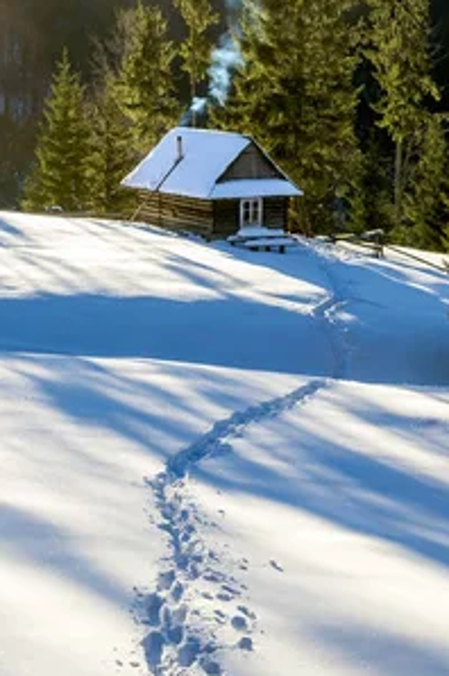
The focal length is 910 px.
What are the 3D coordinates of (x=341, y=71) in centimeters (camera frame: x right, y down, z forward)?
(526, -1198, 3992)

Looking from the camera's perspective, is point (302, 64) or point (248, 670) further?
point (302, 64)

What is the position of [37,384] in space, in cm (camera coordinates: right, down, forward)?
(-258, 63, 1264)

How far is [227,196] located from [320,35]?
10124 mm

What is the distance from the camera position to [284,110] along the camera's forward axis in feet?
130

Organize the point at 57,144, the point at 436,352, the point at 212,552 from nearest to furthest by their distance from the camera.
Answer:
1. the point at 212,552
2. the point at 436,352
3. the point at 57,144

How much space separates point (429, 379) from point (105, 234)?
15.4m

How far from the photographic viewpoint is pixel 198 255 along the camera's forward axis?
3003 centimetres

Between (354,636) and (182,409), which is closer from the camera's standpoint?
(354,636)

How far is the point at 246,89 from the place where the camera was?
41.1 m

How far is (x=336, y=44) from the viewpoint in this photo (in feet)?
130

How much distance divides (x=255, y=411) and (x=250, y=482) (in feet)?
11.0

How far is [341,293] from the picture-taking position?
26.6 m

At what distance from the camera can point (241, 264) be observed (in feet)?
96.3

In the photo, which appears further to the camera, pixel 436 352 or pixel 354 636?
pixel 436 352

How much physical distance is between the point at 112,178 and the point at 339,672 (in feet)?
147

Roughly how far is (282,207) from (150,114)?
1344cm

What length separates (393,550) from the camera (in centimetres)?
792

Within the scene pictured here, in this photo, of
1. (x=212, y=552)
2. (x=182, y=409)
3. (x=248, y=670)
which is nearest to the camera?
(x=248, y=670)

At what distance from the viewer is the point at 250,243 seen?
3392 cm

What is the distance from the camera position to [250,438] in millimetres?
11304

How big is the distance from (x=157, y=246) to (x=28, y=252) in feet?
16.2

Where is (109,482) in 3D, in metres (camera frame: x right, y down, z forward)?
(-1.10, 1.36, 8.87)
